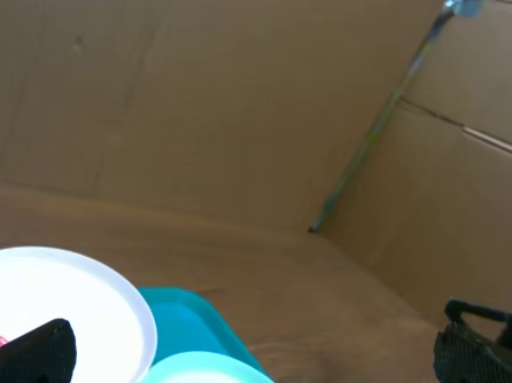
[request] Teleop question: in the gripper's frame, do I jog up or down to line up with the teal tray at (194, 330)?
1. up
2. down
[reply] 2
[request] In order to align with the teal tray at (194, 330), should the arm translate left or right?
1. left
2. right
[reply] 1
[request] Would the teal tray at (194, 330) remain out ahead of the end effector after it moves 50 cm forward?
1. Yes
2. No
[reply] 2
